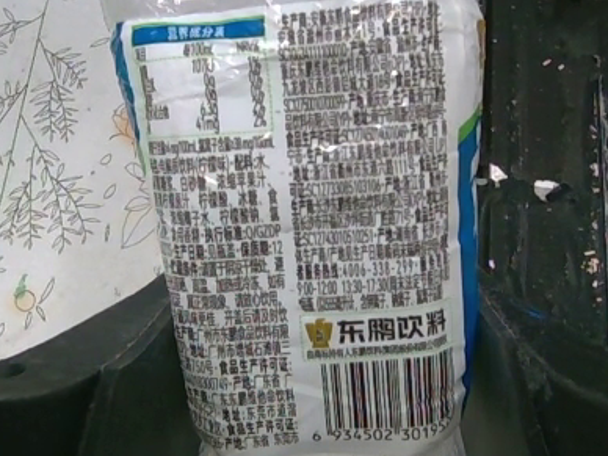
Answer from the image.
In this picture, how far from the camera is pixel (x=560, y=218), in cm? 30.7 cm
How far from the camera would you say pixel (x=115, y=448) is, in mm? 80 mm
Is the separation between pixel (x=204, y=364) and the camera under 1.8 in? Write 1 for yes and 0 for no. 0
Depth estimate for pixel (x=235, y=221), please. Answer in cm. 9.1 cm
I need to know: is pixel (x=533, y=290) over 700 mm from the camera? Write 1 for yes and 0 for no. 0
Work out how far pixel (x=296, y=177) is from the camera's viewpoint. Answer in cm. 8.9 cm
